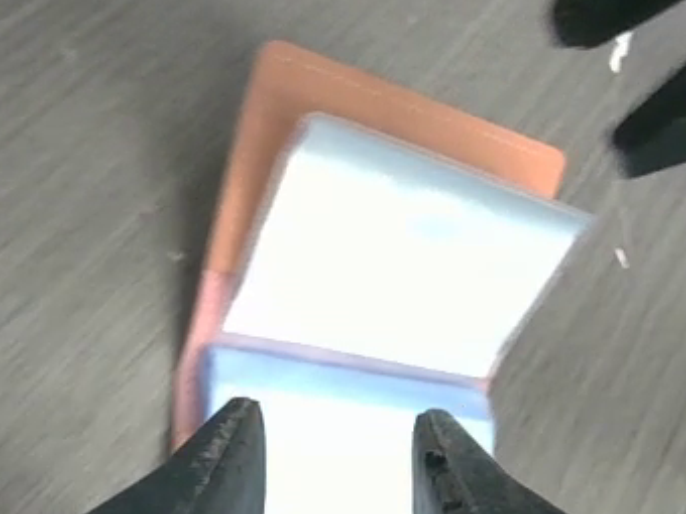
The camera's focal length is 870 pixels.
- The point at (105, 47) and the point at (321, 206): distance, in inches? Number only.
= 2.8
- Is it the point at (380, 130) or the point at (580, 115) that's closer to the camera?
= point at (380, 130)
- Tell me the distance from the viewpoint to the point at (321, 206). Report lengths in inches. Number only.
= 8.1
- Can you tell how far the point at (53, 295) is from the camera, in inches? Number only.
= 8.0
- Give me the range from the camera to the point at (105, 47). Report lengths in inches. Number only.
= 8.8
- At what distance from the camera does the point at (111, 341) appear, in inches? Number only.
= 8.2
